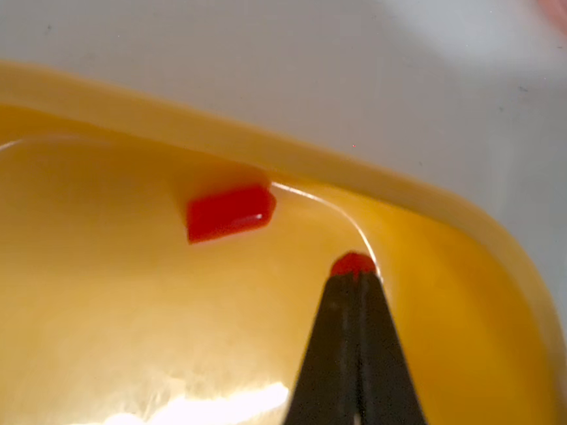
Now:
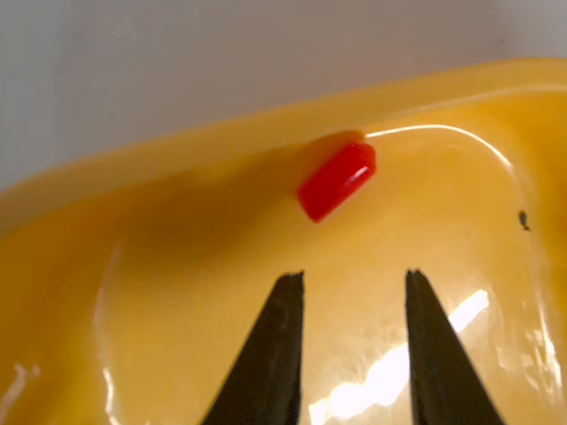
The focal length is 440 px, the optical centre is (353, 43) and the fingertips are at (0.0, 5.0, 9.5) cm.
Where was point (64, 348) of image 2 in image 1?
out of view
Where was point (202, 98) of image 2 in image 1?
[142, 66]
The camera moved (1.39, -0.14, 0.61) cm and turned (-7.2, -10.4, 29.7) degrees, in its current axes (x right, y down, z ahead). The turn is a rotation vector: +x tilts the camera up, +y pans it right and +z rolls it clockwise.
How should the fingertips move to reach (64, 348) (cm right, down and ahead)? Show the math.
Match in image 1: out of view, so can't triangulate
Depth: about 11.2 cm
Right of the camera: about -7.4 cm
Down from the camera: about 7.3 cm
From the fingertips = (right, down, depth) - fingertips = (-7.4, 7.3, 11.2) - (0.0, 5.0, 9.5) = (-7.4, 2.3, 1.7) cm
Is that point where the fingertips would close? no
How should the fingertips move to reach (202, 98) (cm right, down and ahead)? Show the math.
Match in image 1: (142, 66)
Lens distortion: small
With the camera's turn undone = (142, 66) rotated by (7.2, 10.4, -29.7) degrees = (254, 88)
Shift in x = 254 - 202 = 52 px
Pixels from centre = 254 - 353 = -99 px
Depth = (focal length * move right - pixels from centre * move ahead) / shift = (440 * 1.39 - (-99) * 0.61) / 52 = (611.6 - (-60.39)) / 52 = 671.99 / 52 = 12.9 cm
Right of the camera = (x - centre x) * depth / focal length = (202 - 353) * 12.9 / 440 = -4.4 cm
Down from the camera = (y - centre y) * depth / focal length = (98 - 43) * 12.9 / 440 = 1.6 cm
From the fingertips = (right, down, depth) - fingertips = (-4.4, 1.6, 12.9) - (0.0, 5.0, 9.5) = (-4.4, -3.4, 3.4) cm
Is that point where the fingertips would close? no
